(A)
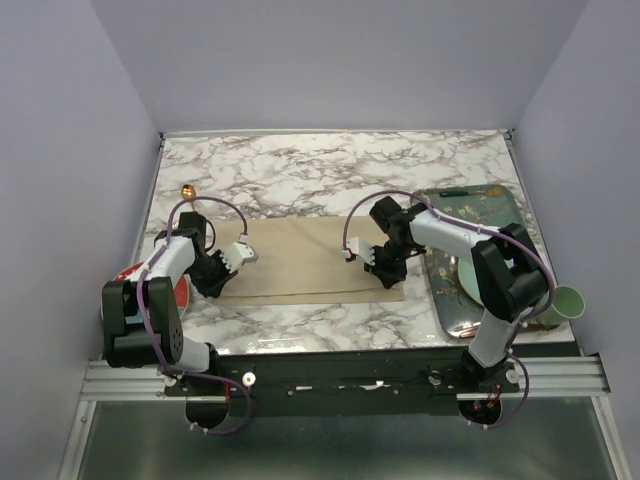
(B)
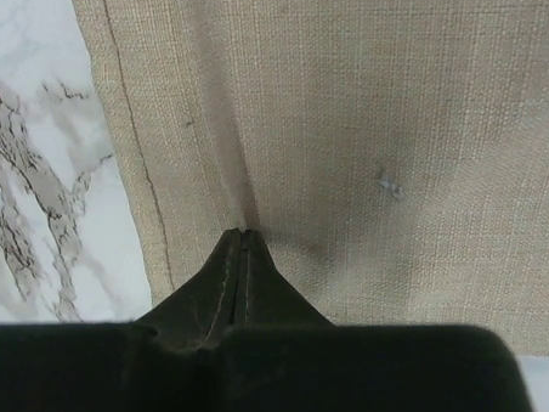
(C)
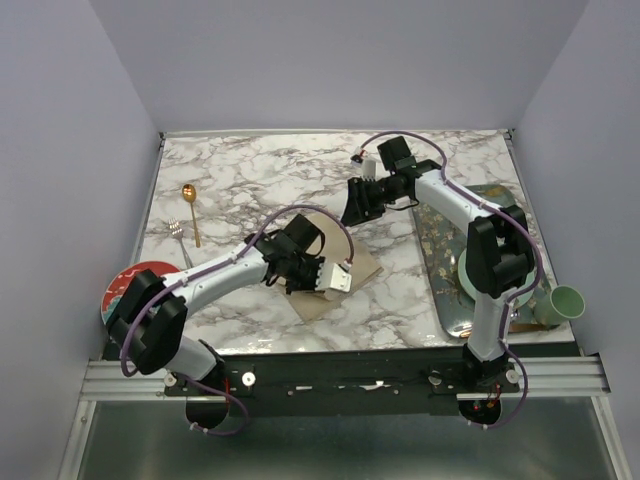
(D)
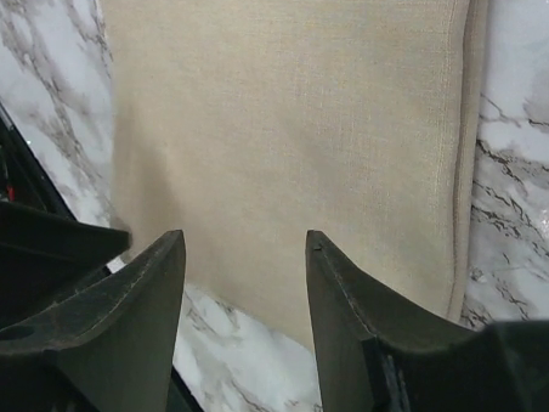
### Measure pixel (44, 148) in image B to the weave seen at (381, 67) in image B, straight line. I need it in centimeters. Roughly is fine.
11 centimeters

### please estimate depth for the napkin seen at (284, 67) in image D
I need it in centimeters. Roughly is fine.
25 centimeters

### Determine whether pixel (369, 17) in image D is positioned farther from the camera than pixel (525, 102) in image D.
Yes

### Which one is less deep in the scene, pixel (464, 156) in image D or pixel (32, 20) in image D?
Pixel (464, 156) in image D

